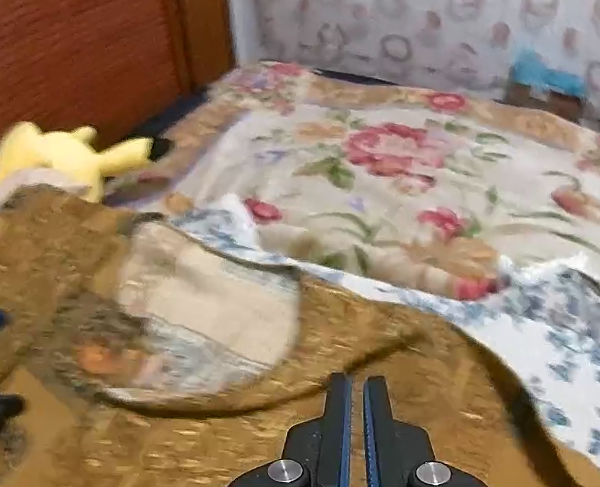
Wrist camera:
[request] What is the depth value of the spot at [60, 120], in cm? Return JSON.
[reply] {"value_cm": 96.6}
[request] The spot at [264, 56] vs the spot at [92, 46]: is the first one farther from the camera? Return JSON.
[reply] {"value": true}
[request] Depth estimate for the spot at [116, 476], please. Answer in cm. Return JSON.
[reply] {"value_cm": 22.0}
